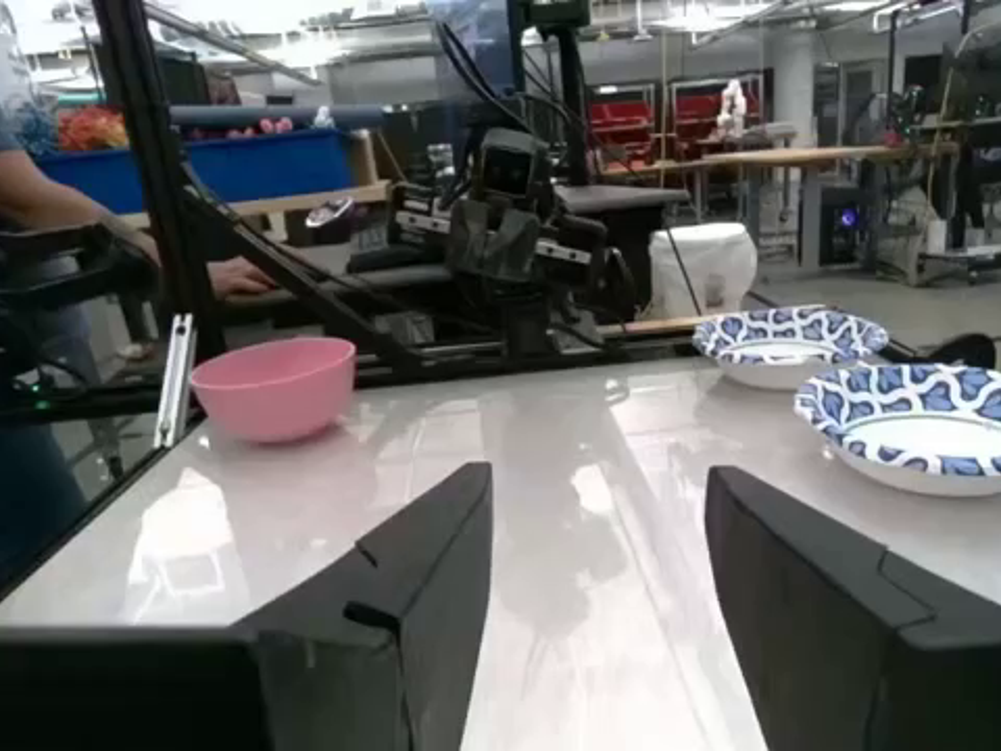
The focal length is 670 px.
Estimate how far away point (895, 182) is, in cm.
372.9
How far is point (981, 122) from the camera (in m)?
3.46
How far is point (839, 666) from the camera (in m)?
0.07
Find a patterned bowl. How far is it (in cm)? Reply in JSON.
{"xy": [945, 428], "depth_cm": 46.8}
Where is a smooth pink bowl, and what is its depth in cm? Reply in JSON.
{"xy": [272, 389], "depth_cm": 54.7}
